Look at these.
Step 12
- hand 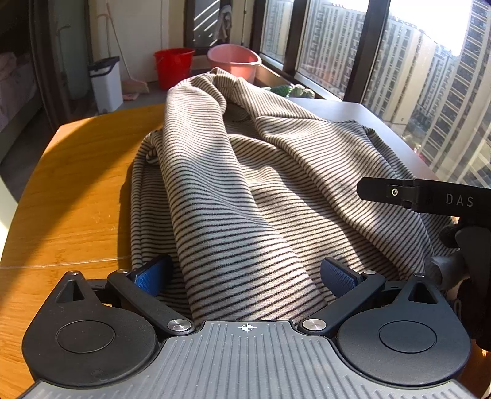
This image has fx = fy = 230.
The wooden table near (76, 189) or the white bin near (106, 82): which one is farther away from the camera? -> white bin
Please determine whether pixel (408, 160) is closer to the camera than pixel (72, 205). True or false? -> false
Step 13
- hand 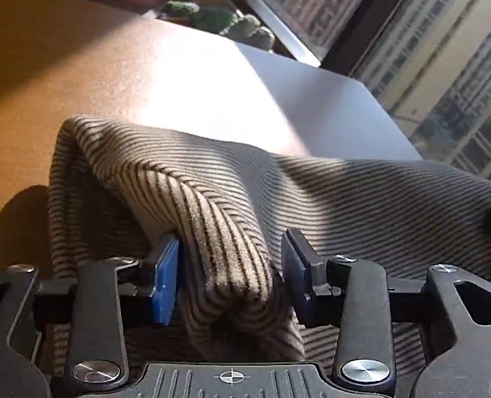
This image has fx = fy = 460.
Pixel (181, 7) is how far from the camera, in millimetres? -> 1612
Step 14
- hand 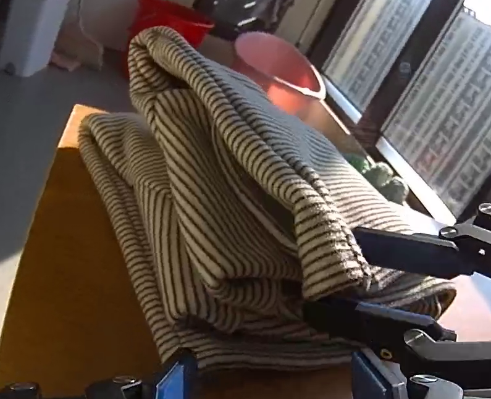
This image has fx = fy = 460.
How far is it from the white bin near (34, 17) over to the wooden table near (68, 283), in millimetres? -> 1487
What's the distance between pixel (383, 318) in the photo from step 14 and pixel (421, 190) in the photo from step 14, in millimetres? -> 1463
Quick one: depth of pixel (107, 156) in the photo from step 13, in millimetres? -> 156
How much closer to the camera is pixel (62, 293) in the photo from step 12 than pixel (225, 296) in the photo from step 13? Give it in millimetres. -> 61
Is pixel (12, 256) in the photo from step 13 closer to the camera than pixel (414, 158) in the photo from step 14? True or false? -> true
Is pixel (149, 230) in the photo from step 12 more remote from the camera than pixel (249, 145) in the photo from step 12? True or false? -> false
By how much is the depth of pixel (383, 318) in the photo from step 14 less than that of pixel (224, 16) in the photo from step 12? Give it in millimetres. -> 1428
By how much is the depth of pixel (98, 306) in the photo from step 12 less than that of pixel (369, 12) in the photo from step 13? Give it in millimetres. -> 1167
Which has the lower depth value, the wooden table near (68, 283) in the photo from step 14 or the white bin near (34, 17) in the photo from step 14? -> wooden table
